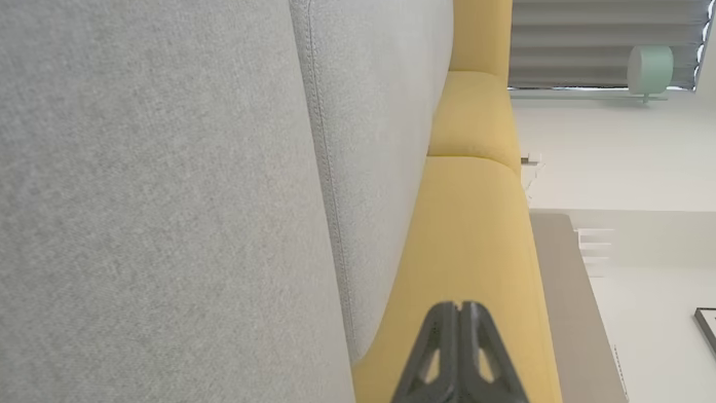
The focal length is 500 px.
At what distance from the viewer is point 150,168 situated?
8.29 inches

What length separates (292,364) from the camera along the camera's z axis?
1.086 feet

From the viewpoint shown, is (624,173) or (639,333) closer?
(639,333)

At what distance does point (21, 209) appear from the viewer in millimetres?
157

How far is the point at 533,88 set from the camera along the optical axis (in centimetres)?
366.1

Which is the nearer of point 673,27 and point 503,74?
point 503,74

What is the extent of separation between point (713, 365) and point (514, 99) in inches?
91.77

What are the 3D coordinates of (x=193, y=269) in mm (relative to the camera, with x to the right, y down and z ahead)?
(-70, 31, 233)

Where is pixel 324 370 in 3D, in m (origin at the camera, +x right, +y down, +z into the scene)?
(-0.028, 0.135, 0.399)

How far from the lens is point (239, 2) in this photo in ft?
0.973

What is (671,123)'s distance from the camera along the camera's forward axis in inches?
111.40

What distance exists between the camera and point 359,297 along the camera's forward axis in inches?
28.19

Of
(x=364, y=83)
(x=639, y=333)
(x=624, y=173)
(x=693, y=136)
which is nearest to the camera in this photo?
(x=364, y=83)

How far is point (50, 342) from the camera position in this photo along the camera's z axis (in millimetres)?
162

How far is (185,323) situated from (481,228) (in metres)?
1.081

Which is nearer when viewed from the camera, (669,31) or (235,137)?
(235,137)

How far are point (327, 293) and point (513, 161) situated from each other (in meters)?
1.462

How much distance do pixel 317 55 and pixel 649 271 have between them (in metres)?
1.937

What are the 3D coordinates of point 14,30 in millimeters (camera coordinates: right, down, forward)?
(-92, -45, 159)

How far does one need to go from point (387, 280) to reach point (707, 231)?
1.724 m

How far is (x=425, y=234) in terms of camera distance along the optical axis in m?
1.231

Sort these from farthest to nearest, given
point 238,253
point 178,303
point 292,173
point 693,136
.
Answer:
point 693,136, point 292,173, point 238,253, point 178,303

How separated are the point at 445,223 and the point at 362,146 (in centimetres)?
65.8
